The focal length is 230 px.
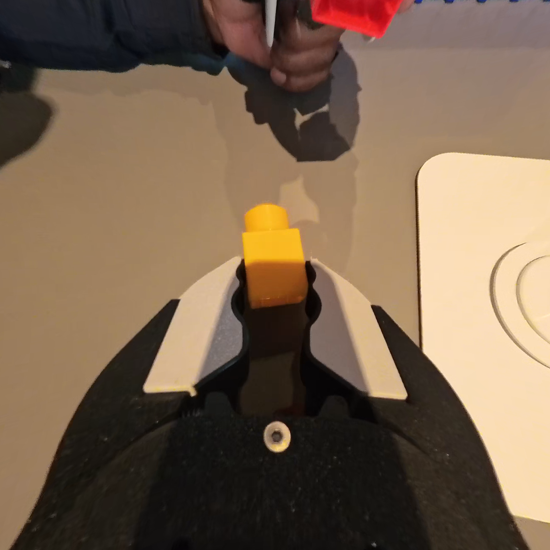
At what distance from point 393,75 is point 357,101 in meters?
0.047

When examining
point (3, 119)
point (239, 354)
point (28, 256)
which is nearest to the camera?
point (239, 354)

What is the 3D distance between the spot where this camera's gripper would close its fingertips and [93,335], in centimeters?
13.3

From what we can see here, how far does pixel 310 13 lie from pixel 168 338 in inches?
7.86

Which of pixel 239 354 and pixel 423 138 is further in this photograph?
pixel 423 138

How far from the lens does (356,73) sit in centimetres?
21.6

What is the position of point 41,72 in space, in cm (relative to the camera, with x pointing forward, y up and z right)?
(23.5, 20.6, -23.9)

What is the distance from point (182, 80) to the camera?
223 mm

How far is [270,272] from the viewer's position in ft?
0.382

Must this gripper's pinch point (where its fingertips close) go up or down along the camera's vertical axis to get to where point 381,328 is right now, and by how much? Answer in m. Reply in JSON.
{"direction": "down", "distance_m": 0.027}

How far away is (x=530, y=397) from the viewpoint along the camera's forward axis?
131 mm

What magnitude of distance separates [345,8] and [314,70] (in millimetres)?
110

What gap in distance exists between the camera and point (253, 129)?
7.96 inches

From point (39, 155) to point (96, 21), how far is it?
0.119 metres

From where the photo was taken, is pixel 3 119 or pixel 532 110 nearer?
pixel 532 110

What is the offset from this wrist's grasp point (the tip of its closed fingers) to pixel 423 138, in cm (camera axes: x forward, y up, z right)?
(4.7, 10.5, 12.3)

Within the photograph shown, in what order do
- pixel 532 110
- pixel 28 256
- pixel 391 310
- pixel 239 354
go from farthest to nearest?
pixel 532 110 → pixel 28 256 → pixel 391 310 → pixel 239 354

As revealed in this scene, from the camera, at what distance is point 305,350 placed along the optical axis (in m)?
0.075

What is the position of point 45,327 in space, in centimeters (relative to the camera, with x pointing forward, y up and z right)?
(15.8, -3.6, -15.7)

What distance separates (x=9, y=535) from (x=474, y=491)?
22.3 centimetres

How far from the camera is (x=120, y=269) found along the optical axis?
0.168 metres

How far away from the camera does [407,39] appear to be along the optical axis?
0.227 meters

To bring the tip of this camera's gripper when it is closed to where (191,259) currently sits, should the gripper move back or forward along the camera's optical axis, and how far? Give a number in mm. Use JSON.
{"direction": "forward", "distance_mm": 24}

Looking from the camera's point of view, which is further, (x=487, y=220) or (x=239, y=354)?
(x=487, y=220)

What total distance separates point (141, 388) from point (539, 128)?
1.050 feet

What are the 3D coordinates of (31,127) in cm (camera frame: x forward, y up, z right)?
(21.3, 13.6, -22.5)

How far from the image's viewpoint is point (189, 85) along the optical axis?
8.69 inches
